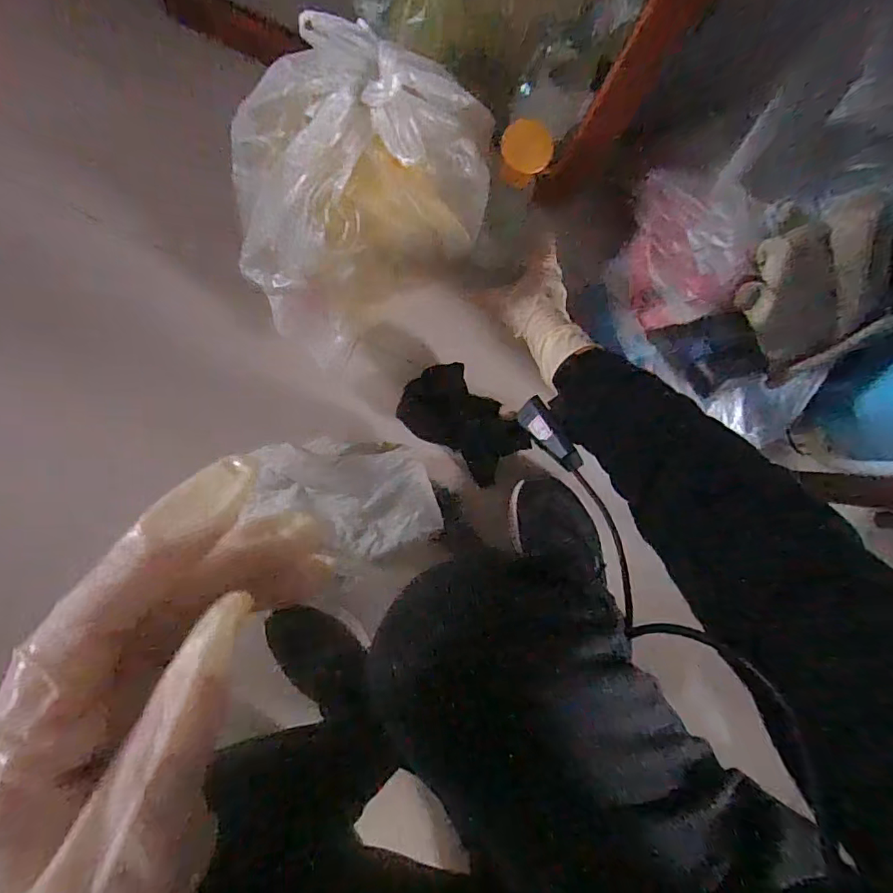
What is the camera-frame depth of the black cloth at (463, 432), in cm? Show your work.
Edges: (404, 388), (494, 482)
Physical size across the view ≈ 15.6 cm
Size in pixels = sqrt((494 - 404)^2 + (482 - 388)^2) = 130 px
Focal length ≈ 520 px
Depth = focal length * physical size / size in pixels = 520 * 15.6 / 130 = 62.4 cm
